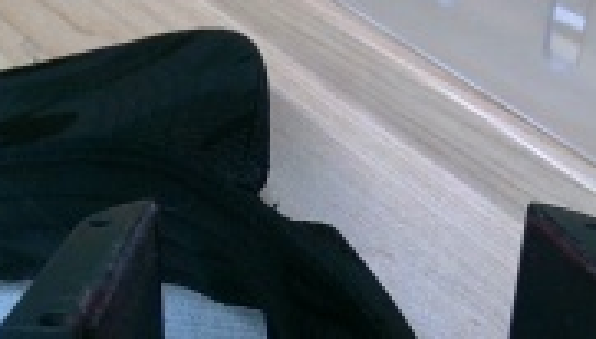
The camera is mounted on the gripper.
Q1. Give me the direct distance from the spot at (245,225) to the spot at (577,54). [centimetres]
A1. Estimated: 9.3 cm.

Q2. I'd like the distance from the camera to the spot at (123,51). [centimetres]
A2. Approximately 22.7 cm.

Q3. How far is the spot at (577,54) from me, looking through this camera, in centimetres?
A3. I'd estimate 18.1 cm.

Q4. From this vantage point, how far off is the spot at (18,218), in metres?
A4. Maybe 0.186 m.

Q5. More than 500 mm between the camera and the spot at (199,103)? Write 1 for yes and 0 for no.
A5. 0

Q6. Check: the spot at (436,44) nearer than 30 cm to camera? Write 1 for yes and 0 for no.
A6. 1

